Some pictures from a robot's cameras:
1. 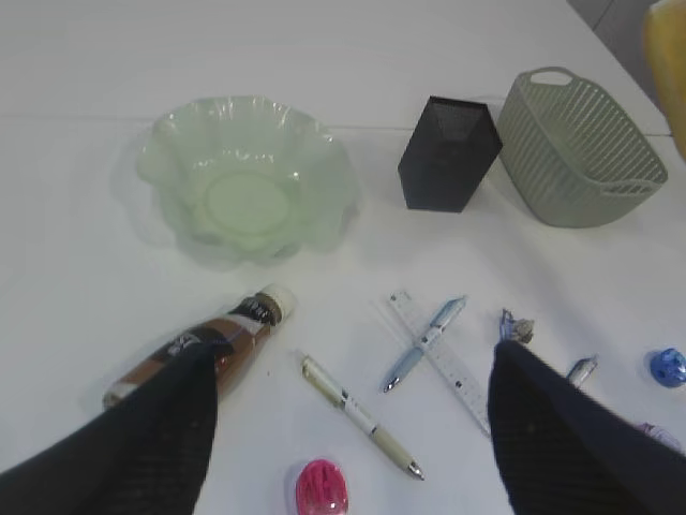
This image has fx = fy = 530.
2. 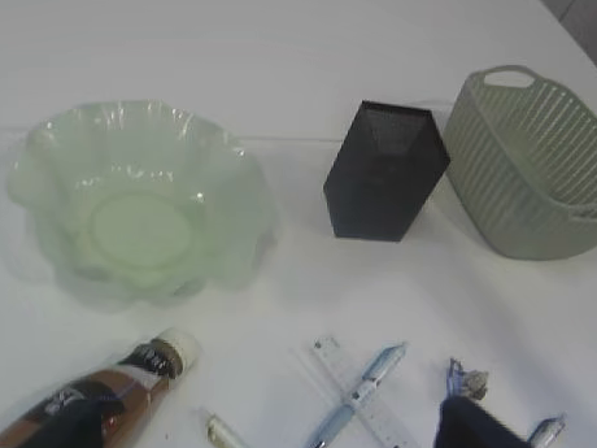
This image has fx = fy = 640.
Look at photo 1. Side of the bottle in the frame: left.
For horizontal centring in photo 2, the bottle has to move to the right.
